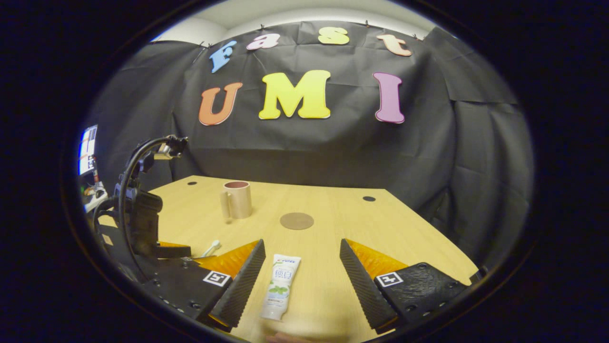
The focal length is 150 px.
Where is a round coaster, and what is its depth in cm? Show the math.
Pixel: (295, 220)
Endpoints: (279, 221), (313, 221)
Apparent size = 313 - 279 = 34 px
True size ≈ 9.3 cm
Depth = focal length * true size / apparent size = 150 * 9.3 / 34 = 41.0 cm
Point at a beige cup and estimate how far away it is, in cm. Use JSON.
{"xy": [235, 196], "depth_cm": 36.7}
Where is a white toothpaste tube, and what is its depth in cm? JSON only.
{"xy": [286, 263], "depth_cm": 23.0}
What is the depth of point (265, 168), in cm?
72.3
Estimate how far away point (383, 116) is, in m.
0.58
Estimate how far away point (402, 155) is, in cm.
60.8
